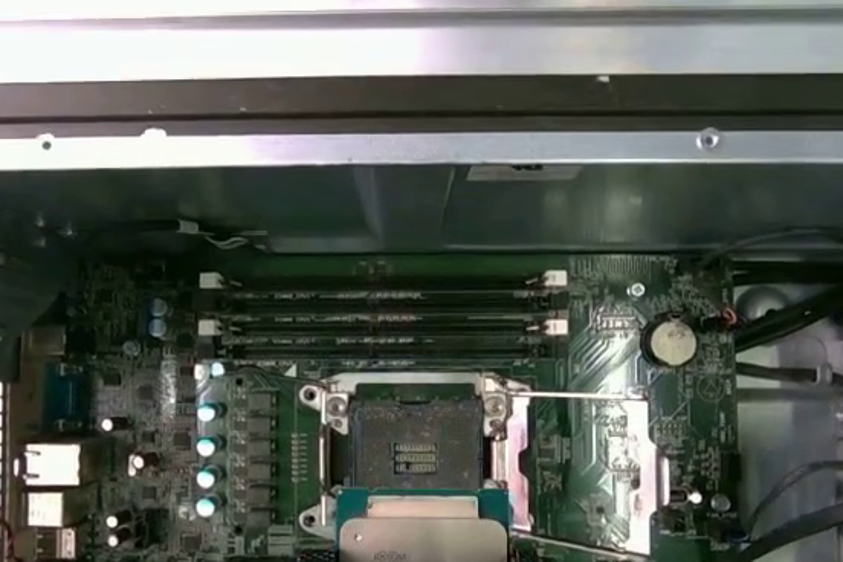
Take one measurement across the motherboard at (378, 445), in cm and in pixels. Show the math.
True span ≈ 30.1 cm
Endpoints: (28, 445), (735, 445)
Span in pixels = 735 - 28 = 707 px
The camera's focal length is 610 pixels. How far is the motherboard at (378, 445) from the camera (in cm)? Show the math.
Depth = focal length · true span / span in pixels = 610 · 30.1 / 707 = 26.0 cm
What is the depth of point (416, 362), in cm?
27.0
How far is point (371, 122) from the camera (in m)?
0.125
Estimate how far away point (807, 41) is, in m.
0.292
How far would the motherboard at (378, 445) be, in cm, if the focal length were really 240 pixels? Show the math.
Depth = focal length · true span / span in pixels = 240 · 30.1 / 707 = 10.2 cm
